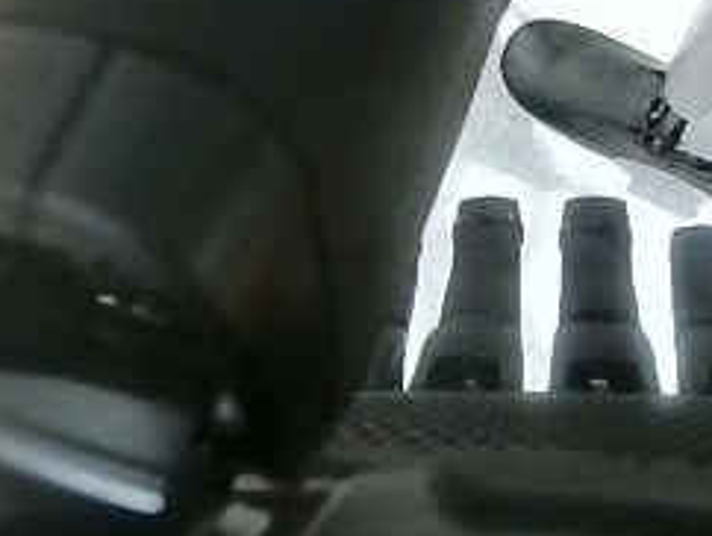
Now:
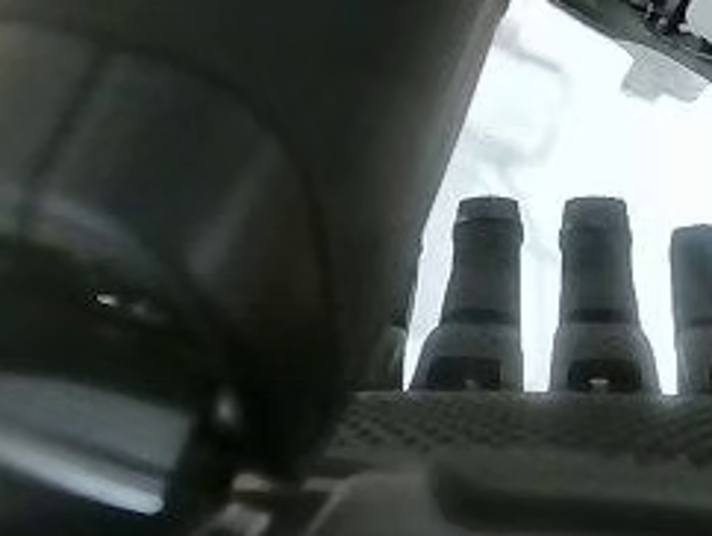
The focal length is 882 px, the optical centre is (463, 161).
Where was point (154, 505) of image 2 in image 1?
on the gripper
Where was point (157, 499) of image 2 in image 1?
on the gripper
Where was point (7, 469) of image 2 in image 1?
on the gripper
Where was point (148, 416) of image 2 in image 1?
on the gripper
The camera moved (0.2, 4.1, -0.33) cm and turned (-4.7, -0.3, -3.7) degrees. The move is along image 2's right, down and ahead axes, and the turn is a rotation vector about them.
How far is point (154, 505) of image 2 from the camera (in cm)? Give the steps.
Same point in image 1: it moves with the camera, so can't triangulate
Depth by eye ≈ 5.6 cm
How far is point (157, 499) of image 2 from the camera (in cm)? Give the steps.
Same point in image 1: it moves with the camera, so can't triangulate
Depth by eye ≈ 5.6 cm
